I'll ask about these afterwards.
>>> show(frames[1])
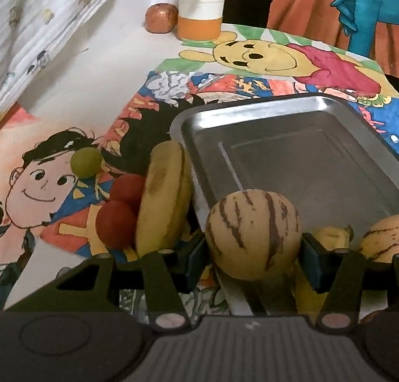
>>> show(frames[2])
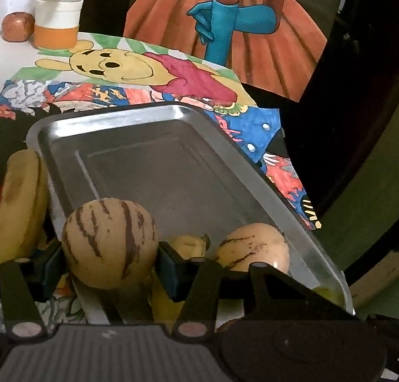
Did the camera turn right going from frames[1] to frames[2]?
Yes.
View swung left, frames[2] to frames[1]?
Yes.
